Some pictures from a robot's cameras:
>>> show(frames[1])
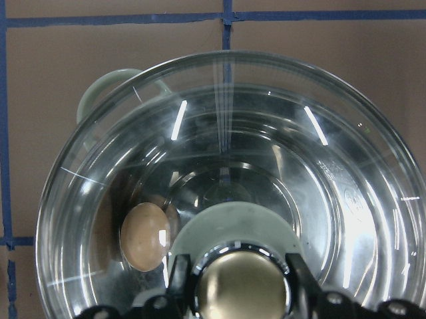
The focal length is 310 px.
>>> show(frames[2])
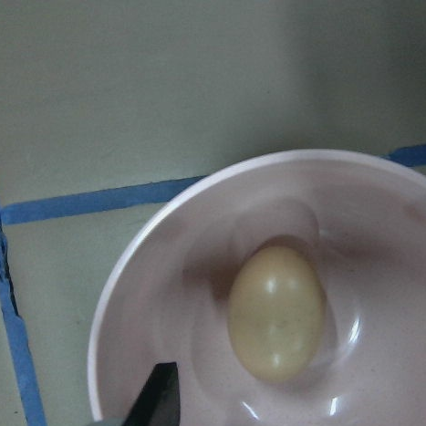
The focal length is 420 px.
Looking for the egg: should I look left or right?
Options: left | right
right
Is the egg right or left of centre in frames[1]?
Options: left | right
left
